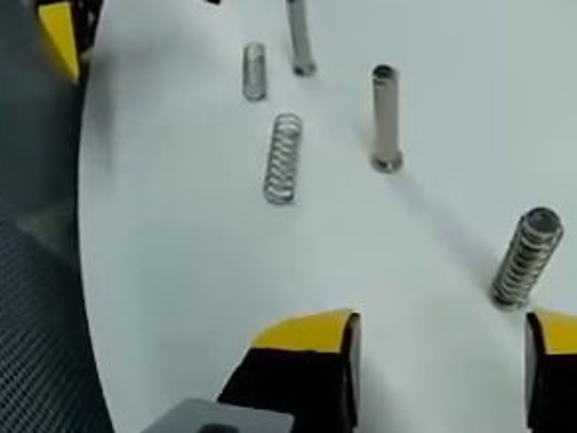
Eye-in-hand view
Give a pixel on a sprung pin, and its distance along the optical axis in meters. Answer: 528,256, 0.124 metres
